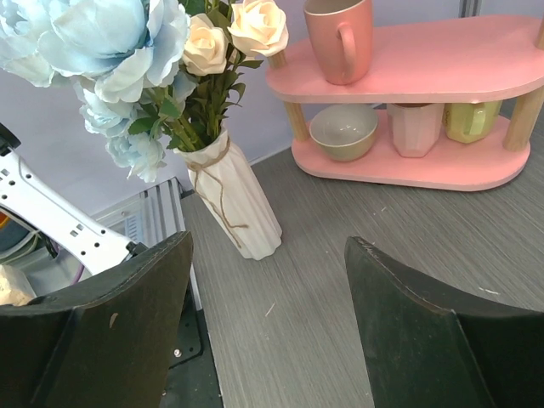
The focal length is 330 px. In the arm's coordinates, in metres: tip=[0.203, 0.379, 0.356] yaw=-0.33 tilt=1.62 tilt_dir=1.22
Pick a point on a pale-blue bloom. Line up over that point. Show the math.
Pale-blue bloom: pixel (138, 152)
Going straight down, the gripper lands at: (349, 406)
Offset right in the picture ≈ -0.134 m
Offset up in the picture ≈ 0.151 m
Picture right, in the arm's axes = (cos(yaw), sin(yaw)) = (cos(-0.33), sin(-0.33)) = (0.946, -0.324)
Picture up, in the arm's axes = (-sin(yaw), cos(yaw)) = (0.324, 0.946)
Move = offset right · picture right + offset up · picture up = -0.134 · (0.946, -0.324) + 0.151 · (0.324, 0.946) = (-0.078, 0.186) m
New position = tip + move = (0.203, 0.379) + (-0.078, 0.186) = (0.125, 0.565) m
Distance to move = √((-0.078)² + 0.186²) = 0.202 m
Already lined up (within 0.02 m)? 0.202 ≥ 0.02, so no
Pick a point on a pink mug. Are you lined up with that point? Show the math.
Pink mug: pixel (338, 25)
Going straight down, the gripper lands at: (349, 406)
Offset right in the picture ≈ 0.069 m (as if seen from straight overhead; perspective puts the point's pixel left of the landing spot)
Offset up in the picture ≈ 0.319 m
Picture right, in the arm's axes = (cos(yaw), sin(yaw)) = (cos(-0.33), sin(-0.33)) = (0.946, -0.324)
Picture up, in the arm's axes = (-sin(yaw), cos(yaw)) = (0.324, 0.946)
Move = offset right · picture right + offset up · picture up = 0.069 · (0.946, -0.324) + 0.319 · (0.324, 0.946) = (0.169, 0.279) m
New position = tip + move = (0.203, 0.379) + (0.169, 0.279) = (0.372, 0.658) m
Distance to move = √(0.169² + 0.279²) = 0.326 m
Lined up (within 0.02 m)? 0.326 ≥ 0.02, so no
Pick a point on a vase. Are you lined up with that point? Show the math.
Vase: pixel (222, 176)
Going straight down, the gripper lands at: (349, 406)
Offset right in the picture ≈ -0.099 m
Offset up in the picture ≈ 0.211 m
Picture right, in the arm's axes = (cos(yaw), sin(yaw)) = (cos(-0.33), sin(-0.33)) = (0.946, -0.324)
Picture up, in the arm's axes = (-sin(yaw), cos(yaw)) = (0.324, 0.946)
Move = offset right · picture right + offset up · picture up = -0.099 · (0.946, -0.324) + 0.211 · (0.324, 0.946) = (-0.025, 0.232) m
New position = tip + move = (0.203, 0.379) + (-0.025, 0.232) = (0.178, 0.611) m
Distance to move = √((-0.025)² + 0.232²) = 0.233 m
Lined up (within 0.02 m)? 0.233 ≥ 0.02, so no
